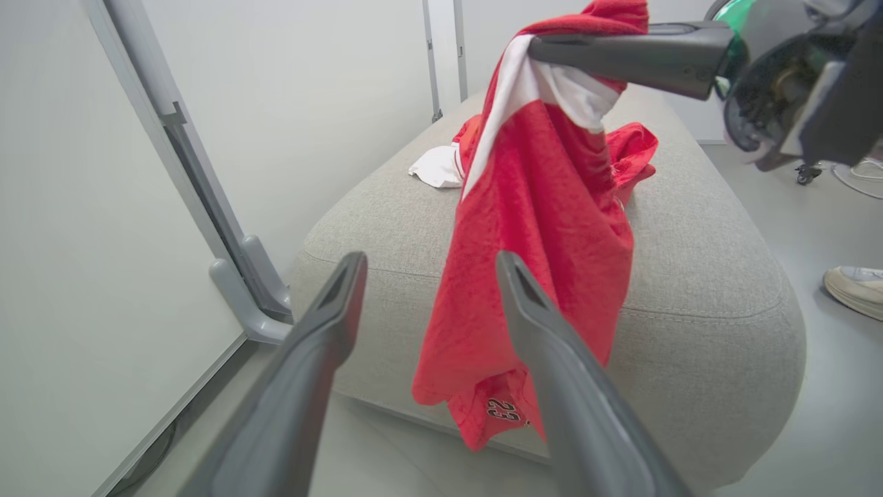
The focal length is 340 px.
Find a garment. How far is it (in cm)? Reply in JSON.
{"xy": [553, 177], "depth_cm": 17.0}
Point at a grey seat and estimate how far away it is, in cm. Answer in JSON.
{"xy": [709, 347], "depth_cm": 25.4}
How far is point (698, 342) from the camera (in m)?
0.256
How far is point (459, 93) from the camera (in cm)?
138.1
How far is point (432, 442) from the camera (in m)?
0.519
